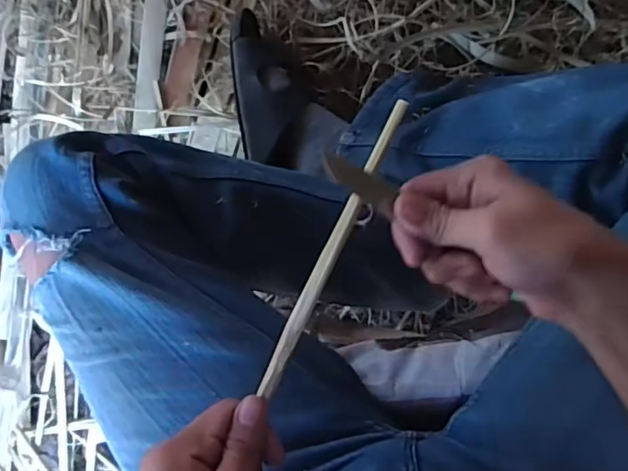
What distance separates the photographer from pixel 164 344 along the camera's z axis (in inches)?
16.44

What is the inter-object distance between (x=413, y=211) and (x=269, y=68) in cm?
37.1

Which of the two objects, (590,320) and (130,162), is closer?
(590,320)

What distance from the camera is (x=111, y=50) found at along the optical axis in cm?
69.8

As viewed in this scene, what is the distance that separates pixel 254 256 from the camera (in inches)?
20.42

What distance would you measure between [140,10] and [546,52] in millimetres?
497

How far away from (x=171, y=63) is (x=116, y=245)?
33.7 centimetres

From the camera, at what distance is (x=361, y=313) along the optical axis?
735mm

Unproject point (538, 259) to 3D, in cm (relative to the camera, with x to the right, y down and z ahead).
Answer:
(10.9, 1.2, 26.2)

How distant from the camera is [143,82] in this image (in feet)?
2.287

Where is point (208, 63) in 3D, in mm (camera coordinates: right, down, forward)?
(-135, -220, 694)

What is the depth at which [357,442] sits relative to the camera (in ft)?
1.339

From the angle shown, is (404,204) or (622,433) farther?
(622,433)

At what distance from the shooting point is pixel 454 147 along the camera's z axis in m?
0.515

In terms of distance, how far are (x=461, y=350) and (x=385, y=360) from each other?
6.7 cm

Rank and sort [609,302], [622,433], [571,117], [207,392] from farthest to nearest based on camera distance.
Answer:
[571,117]
[207,392]
[622,433]
[609,302]

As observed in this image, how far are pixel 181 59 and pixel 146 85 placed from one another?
0.193 ft

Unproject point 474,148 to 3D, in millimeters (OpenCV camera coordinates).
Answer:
(148, -81, 503)

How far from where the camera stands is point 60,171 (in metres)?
0.446

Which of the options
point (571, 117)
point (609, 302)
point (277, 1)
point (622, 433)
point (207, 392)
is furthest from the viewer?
point (277, 1)

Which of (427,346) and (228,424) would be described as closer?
(228,424)

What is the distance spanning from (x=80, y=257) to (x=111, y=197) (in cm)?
5.5

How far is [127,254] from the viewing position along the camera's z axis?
436 millimetres
